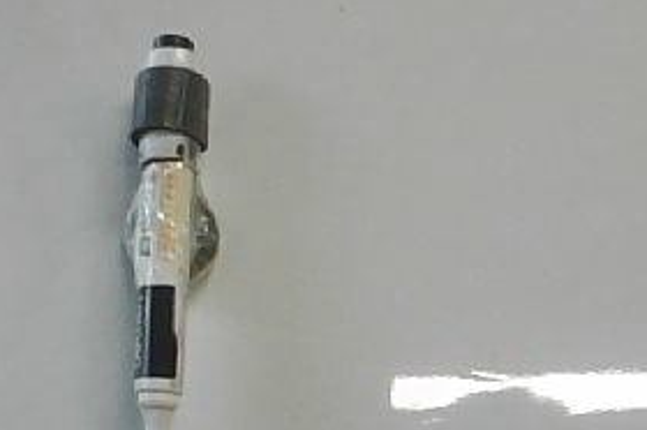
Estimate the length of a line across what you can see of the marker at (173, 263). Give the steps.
Actual span ~ 11.8 cm
Endpoints: (173, 35), (173, 417)
Apparent span = 417 - 35 = 382 px
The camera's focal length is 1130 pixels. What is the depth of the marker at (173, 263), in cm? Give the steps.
Distance from the camera = focal length * actual span / apparent span = 1130 * 11.8 / 382 = 34.9 cm
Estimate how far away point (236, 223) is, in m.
0.375
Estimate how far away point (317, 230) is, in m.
0.373
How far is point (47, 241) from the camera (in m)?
0.373
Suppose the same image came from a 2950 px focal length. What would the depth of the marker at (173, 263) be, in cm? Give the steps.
Distance from the camera = focal length * actual span / apparent span = 2950 * 11.8 / 382 = 91.1 cm
